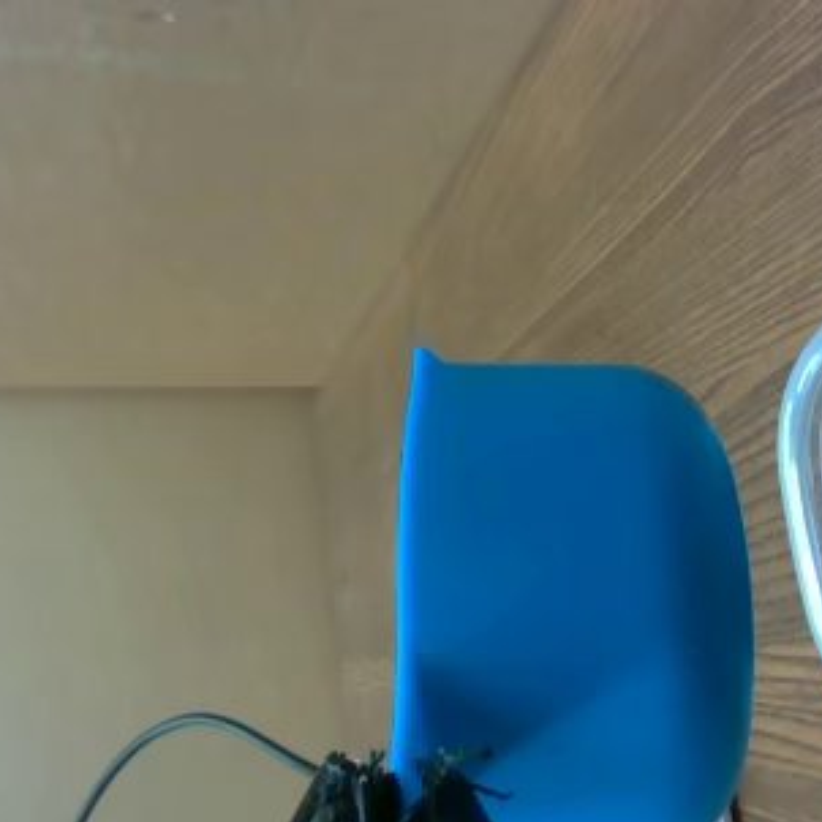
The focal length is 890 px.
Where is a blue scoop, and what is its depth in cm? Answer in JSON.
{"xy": [575, 602], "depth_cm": 10.1}
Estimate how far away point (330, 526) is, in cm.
120.7
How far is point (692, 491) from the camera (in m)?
0.109
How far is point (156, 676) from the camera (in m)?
1.135
